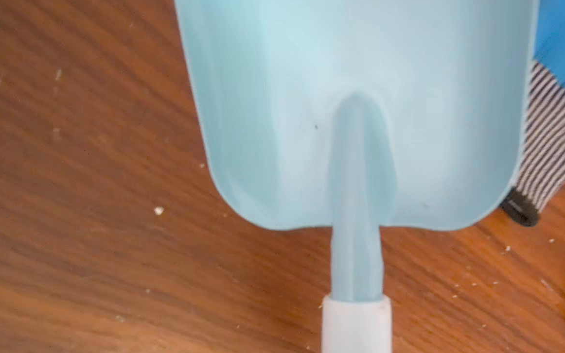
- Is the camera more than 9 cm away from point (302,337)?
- Yes
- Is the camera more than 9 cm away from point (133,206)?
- Yes
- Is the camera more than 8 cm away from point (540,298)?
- Yes
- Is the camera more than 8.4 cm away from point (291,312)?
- Yes
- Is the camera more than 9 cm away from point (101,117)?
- Yes
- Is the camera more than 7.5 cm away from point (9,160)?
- Yes
